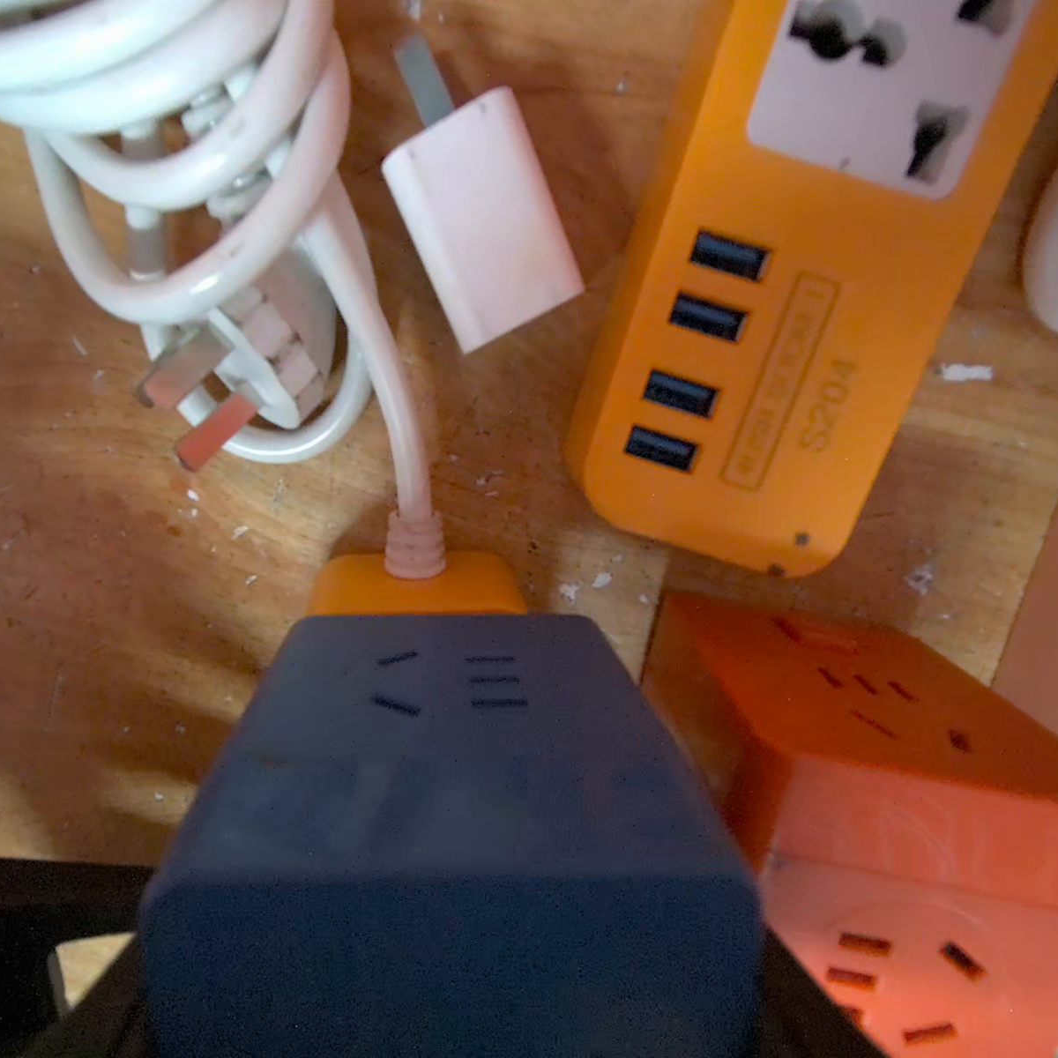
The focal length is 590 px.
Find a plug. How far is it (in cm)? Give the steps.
Position in the image: (467, 185)
Endpoints: (400, 211), (534, 152)
Span in pixels = √((534 - 400)² + (211 - 152)²) = 146 px
True span ≈ 2.5 cm
Depth = focal length × true span / span in pixels = 590 × 2.5 / 146 = 10.1 cm
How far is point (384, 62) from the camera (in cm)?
12.1
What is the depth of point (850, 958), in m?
0.093
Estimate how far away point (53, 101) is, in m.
0.086
